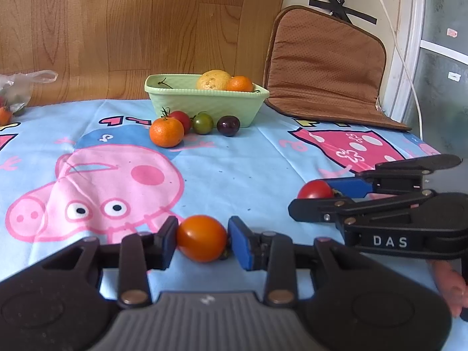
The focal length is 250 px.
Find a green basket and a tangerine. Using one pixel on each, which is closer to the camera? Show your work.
Green basket: at (206, 102), depth ≈ 30.5 cm
Tangerine: at (166, 134), depth ≈ 26.0 cm
Compare the depths: 26.0 < 30.5
Closer: tangerine
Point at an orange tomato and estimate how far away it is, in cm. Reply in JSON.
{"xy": [201, 237], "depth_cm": 13.6}
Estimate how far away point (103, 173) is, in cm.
22.0
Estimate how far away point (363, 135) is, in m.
0.37
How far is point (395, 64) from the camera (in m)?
0.53
